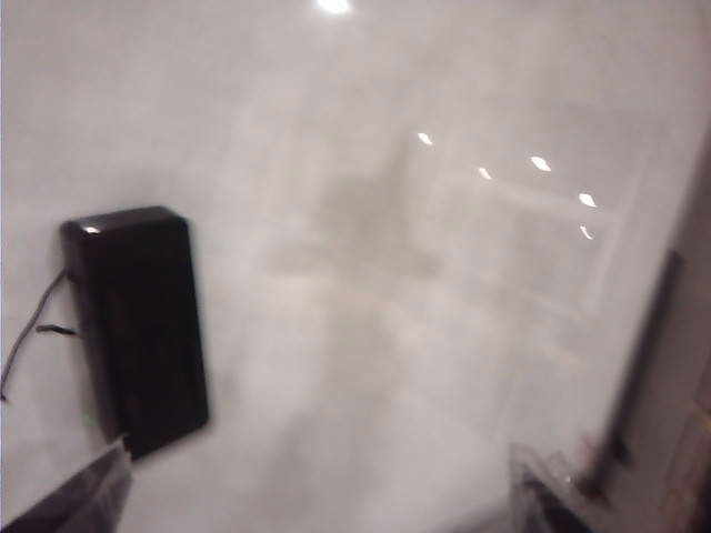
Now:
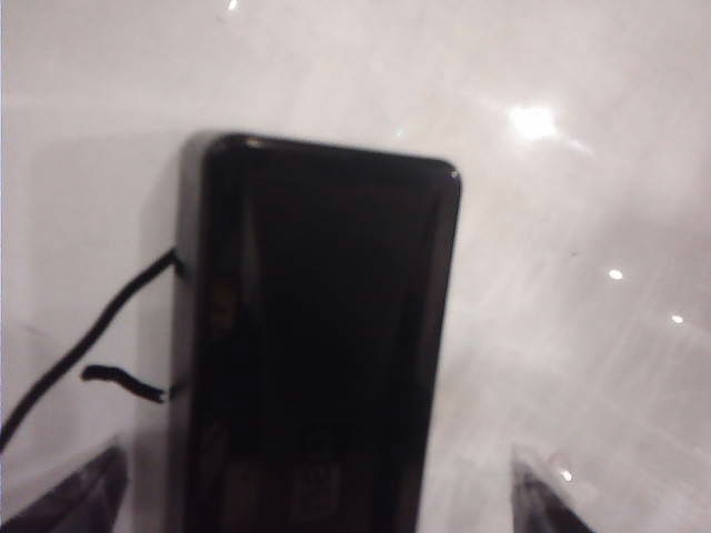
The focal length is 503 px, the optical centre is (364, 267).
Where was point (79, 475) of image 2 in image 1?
on the gripper
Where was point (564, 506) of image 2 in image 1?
on the gripper
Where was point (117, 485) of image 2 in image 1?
on the gripper
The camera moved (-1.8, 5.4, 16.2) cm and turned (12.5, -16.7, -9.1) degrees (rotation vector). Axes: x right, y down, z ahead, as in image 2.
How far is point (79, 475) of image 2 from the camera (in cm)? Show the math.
Same point in image 1: it moves with the camera, so can't triangulate
Estimated depth ~ 8.2 cm
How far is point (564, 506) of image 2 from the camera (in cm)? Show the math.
Same point in image 1: it moves with the camera, so can't triangulate
Estimated depth ~ 8.5 cm
